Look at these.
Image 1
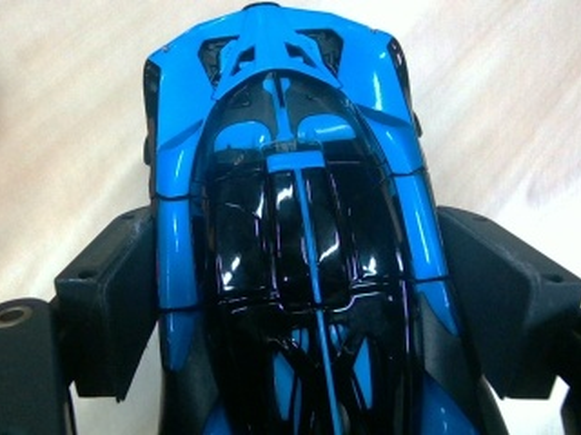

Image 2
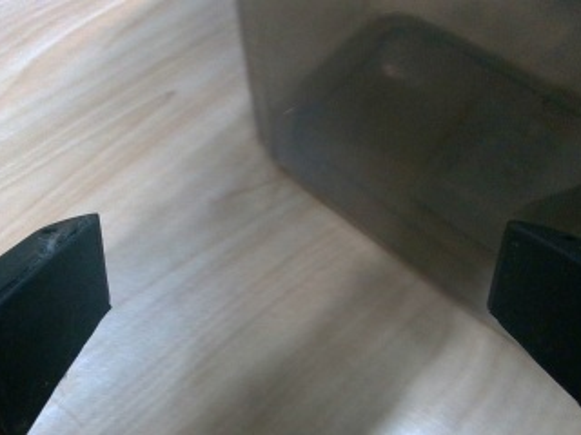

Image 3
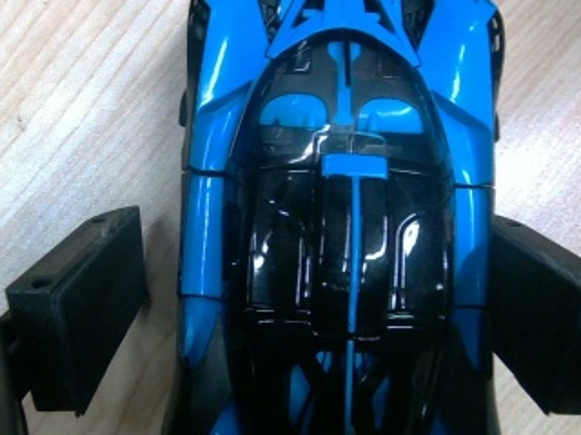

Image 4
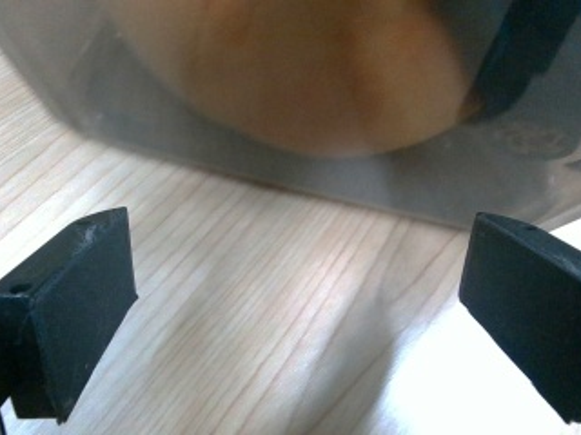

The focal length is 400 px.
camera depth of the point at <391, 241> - 5 inches
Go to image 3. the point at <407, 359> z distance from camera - 3 inches
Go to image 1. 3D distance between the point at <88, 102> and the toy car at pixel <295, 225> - 6 inches
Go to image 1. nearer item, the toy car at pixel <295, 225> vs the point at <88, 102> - the toy car at pixel <295, 225>
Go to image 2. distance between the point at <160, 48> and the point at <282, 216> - 4 inches
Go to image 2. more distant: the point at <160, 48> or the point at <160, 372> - the point at <160, 48>
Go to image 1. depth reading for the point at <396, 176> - 3 inches
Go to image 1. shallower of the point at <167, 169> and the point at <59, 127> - the point at <167, 169>
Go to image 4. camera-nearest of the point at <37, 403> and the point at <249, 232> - the point at <37, 403>
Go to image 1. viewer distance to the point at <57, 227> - 6 inches
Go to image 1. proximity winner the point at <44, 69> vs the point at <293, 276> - the point at <293, 276>
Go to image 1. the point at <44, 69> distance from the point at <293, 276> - 8 inches
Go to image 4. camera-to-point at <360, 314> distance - 5 inches
